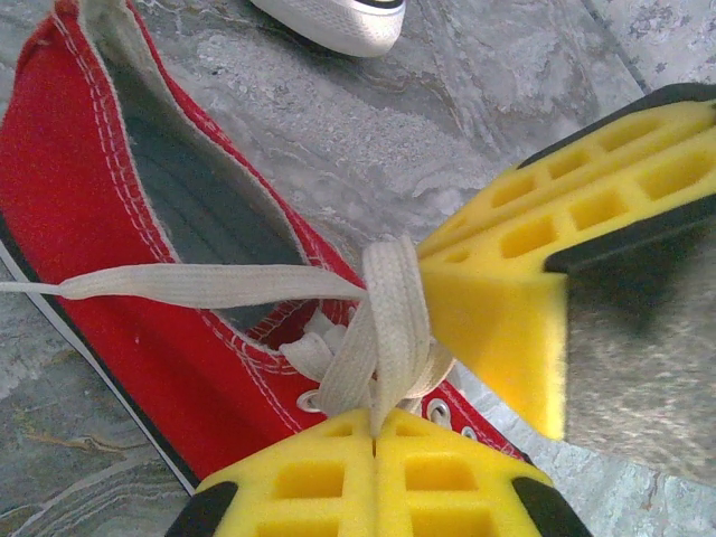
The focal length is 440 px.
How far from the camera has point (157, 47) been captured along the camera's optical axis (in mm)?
185

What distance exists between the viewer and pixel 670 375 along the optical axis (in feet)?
0.210

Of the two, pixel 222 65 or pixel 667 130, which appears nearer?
pixel 667 130

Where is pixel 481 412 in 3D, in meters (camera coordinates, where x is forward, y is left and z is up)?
(0.206, -0.056, -0.067)

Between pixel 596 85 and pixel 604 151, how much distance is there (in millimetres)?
451

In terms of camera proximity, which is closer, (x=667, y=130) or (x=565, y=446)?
(x=667, y=130)

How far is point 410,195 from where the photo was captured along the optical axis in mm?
236

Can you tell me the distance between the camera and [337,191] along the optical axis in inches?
8.24

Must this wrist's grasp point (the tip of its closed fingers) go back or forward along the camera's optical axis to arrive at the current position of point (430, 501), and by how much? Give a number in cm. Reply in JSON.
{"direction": "back", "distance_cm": 3.4}

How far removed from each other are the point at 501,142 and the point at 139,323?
0.271m

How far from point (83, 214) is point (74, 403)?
56mm

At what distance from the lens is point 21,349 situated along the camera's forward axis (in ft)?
0.405

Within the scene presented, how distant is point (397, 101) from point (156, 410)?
0.214m

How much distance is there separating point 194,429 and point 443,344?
73 millimetres

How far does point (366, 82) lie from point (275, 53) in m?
0.055

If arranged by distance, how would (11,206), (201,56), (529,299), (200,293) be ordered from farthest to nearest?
(201,56) > (11,206) > (200,293) > (529,299)

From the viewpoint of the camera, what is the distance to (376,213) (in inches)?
8.57

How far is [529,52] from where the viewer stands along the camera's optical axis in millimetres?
395

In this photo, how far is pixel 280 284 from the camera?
0.094 m

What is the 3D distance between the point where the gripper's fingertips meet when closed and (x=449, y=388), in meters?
0.055

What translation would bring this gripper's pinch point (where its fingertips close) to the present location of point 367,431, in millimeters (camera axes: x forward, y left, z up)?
(-14, 1, 6)

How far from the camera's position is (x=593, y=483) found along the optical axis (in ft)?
0.752

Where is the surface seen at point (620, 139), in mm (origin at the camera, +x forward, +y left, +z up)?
(88, -52, 26)

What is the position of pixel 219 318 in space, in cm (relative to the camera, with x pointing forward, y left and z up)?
(10.5, 3.4, -1.2)

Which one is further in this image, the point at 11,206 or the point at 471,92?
the point at 471,92

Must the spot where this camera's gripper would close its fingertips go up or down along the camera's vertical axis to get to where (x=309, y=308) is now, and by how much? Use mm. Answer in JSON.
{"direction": "up", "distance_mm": 25}

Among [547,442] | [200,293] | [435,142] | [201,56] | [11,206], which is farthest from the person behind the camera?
[435,142]
